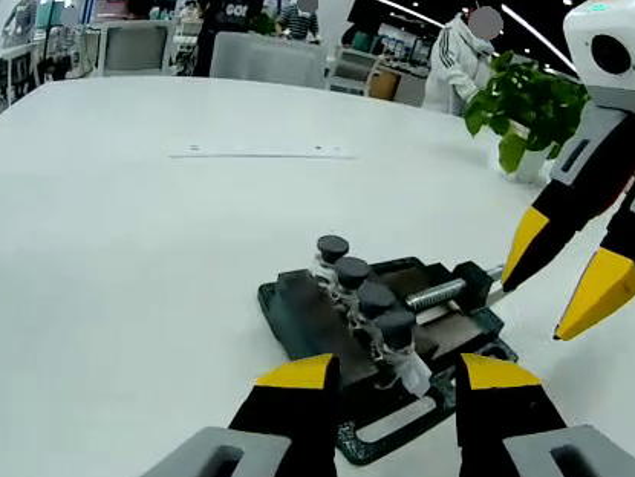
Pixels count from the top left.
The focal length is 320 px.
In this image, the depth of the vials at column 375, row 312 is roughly 15.2 cm.
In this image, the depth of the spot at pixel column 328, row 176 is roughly 43.0 cm.
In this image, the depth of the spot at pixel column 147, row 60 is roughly 147.0 cm.
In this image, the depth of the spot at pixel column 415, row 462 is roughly 13.7 cm.
